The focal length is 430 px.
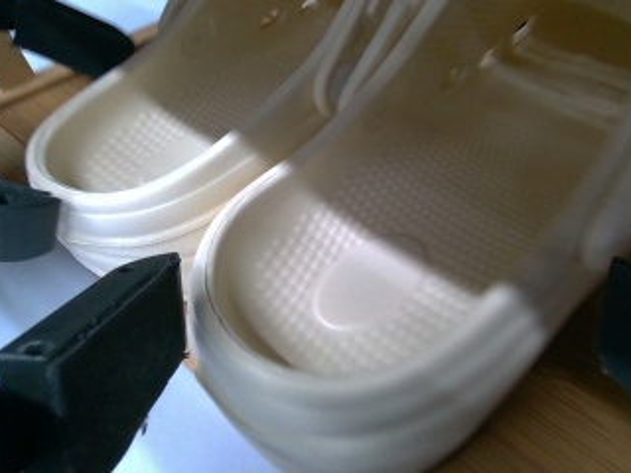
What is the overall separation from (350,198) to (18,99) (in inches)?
9.02

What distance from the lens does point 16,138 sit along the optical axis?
0.795 ft

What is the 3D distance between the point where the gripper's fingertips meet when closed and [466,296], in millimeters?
32

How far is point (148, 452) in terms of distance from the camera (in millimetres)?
138

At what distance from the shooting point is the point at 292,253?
0.473 ft

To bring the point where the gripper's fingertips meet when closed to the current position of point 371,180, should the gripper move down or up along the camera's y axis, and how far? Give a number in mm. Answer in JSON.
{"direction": "up", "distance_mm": 28}

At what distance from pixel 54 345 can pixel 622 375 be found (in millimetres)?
96

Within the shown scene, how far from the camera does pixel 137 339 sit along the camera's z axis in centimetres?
7.4

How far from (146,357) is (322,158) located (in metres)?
0.103

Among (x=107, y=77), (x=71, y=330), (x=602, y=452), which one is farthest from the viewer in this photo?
(x=107, y=77)

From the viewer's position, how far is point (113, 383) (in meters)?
0.068

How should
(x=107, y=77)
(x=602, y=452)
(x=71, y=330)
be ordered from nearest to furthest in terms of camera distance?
(x=71, y=330) → (x=602, y=452) → (x=107, y=77)

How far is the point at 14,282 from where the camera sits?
190 mm

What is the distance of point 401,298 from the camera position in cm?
12.8

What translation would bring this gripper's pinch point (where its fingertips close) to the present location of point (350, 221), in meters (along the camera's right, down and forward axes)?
(-0.004, -0.012, 0.042)

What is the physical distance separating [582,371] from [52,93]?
310 mm

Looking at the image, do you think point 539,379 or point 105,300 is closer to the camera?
point 105,300

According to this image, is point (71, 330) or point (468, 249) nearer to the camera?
point (71, 330)

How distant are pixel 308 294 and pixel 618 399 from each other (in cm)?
9.9

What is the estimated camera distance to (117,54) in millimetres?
185

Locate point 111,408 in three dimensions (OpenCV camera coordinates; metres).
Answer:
(-0.031, 0.026, 0.068)

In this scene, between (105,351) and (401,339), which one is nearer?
(105,351)

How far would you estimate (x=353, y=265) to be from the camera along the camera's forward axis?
0.140 m

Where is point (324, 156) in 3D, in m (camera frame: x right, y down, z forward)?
(0.004, -0.030, 0.161)

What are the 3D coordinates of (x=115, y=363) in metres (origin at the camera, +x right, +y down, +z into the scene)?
(-0.031, 0.020, 0.069)

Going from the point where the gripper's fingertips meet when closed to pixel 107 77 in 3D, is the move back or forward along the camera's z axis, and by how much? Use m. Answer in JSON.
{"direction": "forward", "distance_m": 0.073}
